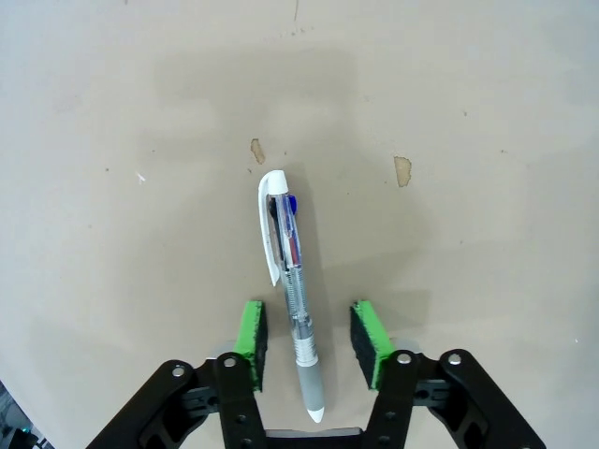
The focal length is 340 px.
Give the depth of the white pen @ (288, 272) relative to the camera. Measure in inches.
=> It's 5.5 inches away.
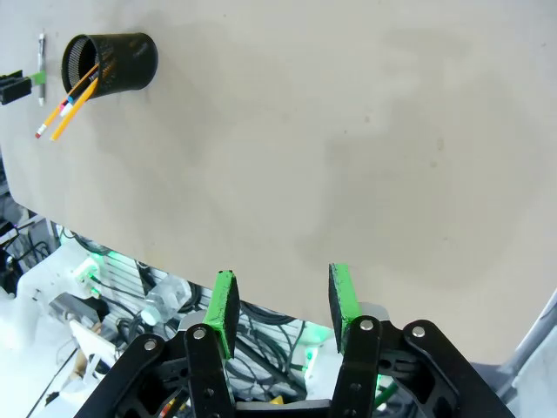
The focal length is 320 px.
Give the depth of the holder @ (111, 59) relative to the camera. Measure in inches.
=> It's 11.1 inches away.
